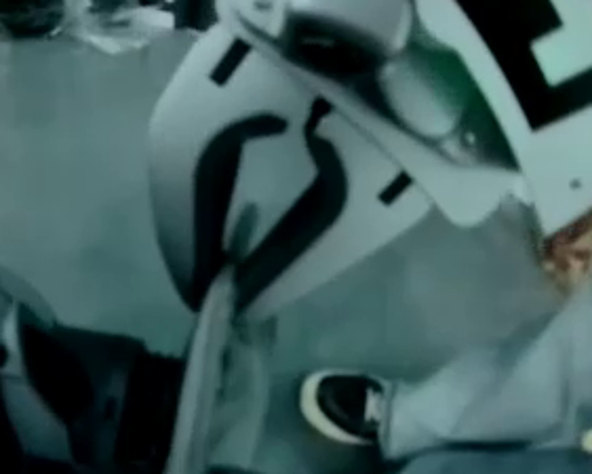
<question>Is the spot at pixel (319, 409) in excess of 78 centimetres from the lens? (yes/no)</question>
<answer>no</answer>
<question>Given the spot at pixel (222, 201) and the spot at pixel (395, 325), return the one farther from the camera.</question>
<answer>spot at pixel (395, 325)</answer>
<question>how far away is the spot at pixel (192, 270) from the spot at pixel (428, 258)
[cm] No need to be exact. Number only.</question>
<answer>86</answer>
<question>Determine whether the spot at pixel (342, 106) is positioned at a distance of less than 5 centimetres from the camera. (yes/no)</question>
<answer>no</answer>
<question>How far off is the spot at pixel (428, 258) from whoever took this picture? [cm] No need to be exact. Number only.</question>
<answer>89</answer>
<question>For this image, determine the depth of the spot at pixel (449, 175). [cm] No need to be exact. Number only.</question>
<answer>11</answer>
